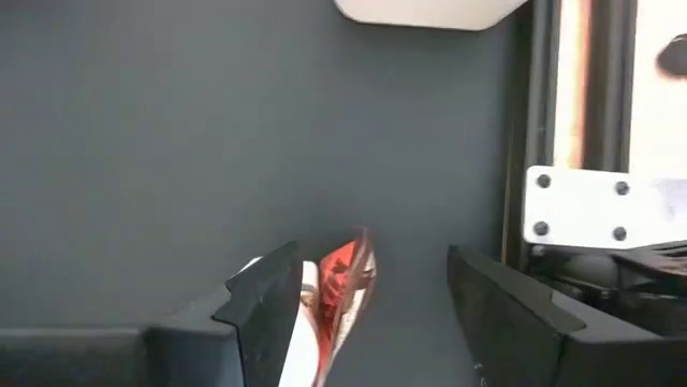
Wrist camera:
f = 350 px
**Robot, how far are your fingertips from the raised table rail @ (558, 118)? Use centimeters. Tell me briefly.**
Around 19.9 cm to the raised table rail @ (558, 118).

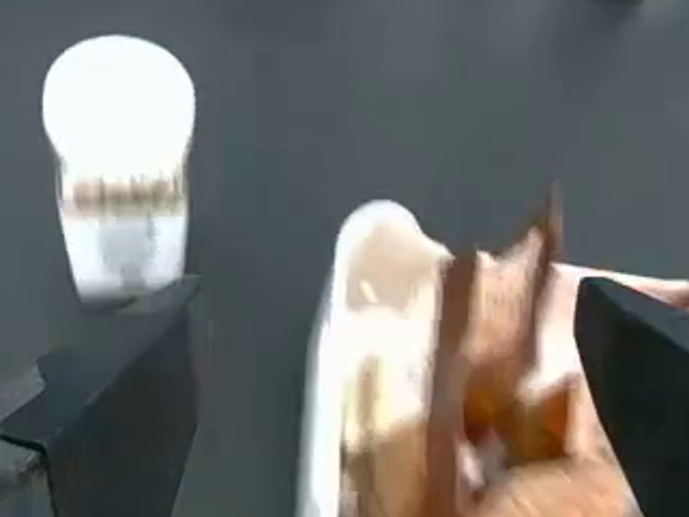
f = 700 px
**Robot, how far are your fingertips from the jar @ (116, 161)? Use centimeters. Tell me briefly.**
Around 12.2 cm to the jar @ (116, 161).

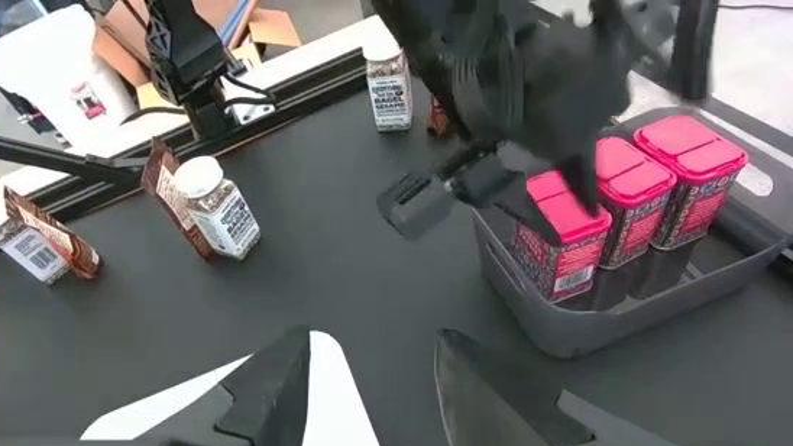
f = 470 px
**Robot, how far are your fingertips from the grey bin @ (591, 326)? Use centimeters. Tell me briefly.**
Around 26.5 cm to the grey bin @ (591, 326).

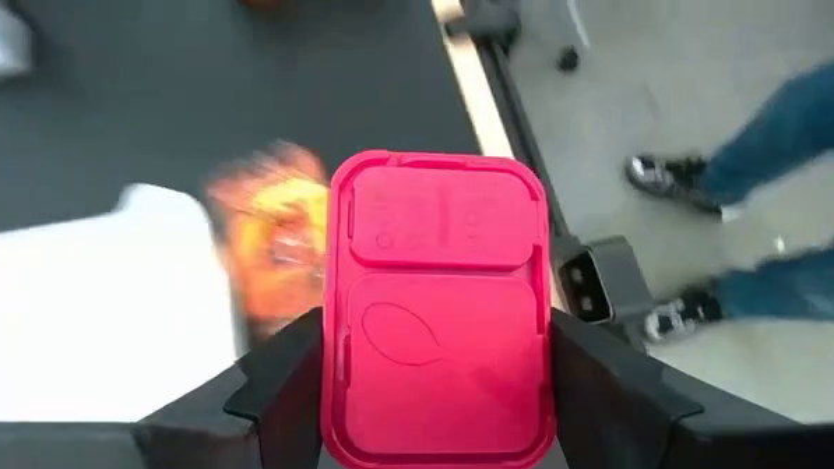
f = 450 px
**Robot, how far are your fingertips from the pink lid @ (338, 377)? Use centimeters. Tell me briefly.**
Around 3.2 cm to the pink lid @ (338, 377).

